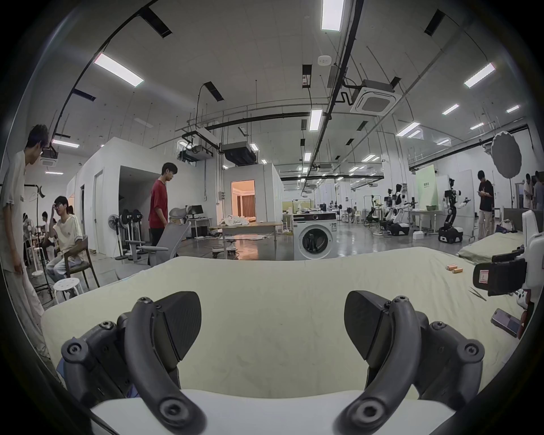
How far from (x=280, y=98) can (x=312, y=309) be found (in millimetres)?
6676

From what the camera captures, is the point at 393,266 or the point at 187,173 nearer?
the point at 393,266

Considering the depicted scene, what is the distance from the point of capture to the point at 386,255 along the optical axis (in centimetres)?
89.1

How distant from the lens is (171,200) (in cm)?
499.3

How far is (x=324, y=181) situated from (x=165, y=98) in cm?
809.4

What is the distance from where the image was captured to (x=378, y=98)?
91.83 inches

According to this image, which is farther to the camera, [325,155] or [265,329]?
[325,155]

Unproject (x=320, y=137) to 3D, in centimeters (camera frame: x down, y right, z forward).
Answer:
(-314.8, 186.4, 561.3)

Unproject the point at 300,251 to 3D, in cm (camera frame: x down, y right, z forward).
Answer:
(45.7, 37.3, 210.1)

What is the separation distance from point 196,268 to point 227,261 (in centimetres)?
22.8

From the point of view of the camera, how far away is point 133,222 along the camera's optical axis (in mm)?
3182

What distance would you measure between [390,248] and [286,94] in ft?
19.667

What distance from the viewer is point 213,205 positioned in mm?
6622

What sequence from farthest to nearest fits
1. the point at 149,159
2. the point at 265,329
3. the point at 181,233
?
the point at 149,159 > the point at 181,233 > the point at 265,329

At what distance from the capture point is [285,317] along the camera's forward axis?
1.438 feet

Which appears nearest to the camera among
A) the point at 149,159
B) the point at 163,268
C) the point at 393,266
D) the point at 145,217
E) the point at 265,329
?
the point at 265,329

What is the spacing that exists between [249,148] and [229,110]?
191.8 cm

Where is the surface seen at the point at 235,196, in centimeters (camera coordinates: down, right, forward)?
(-102.1, -177.9, 766.2)

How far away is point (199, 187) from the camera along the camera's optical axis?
261.22 inches

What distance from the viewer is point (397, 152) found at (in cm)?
538.7

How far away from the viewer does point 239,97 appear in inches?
193.94

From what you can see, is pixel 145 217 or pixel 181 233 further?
pixel 145 217

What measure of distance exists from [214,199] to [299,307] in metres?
6.743
